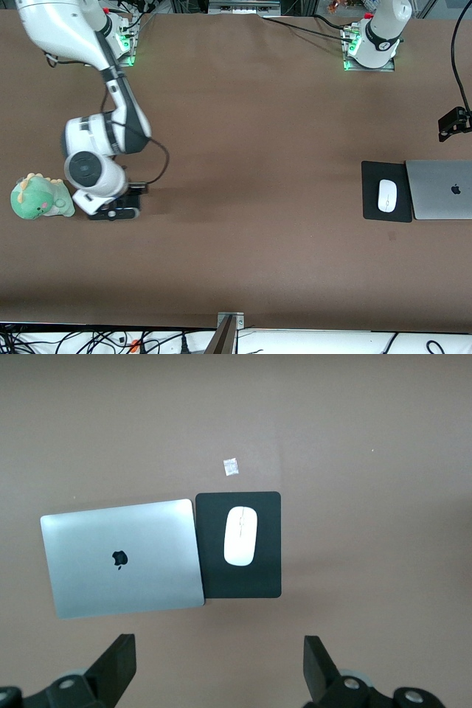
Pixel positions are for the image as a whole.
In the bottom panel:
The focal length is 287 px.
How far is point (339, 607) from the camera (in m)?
0.560
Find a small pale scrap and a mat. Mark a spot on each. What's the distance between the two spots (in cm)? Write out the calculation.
Small pale scrap: at (231, 466), depth ≈ 53.9 cm
Mat: at (265, 575), depth ≈ 55.7 cm
Offset across the image ≈ 21.8 cm
Depth offset = 55.7 − 53.9 = 1.8 cm
Total distance = √(offset across the image² + depth offset²) = √(21.8² + 1.8²) = 21.9 cm
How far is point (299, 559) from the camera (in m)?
0.553
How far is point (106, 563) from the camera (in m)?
0.554
